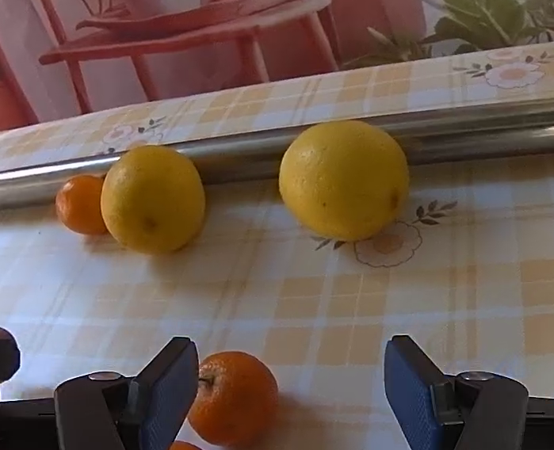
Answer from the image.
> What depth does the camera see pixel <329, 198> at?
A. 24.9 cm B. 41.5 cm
A
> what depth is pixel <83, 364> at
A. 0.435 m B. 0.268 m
B
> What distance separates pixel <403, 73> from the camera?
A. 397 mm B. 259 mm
A
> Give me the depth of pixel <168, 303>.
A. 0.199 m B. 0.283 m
B
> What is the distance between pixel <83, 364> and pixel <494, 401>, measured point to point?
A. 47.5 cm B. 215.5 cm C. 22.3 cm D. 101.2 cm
C
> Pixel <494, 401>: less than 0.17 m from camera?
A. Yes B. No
A
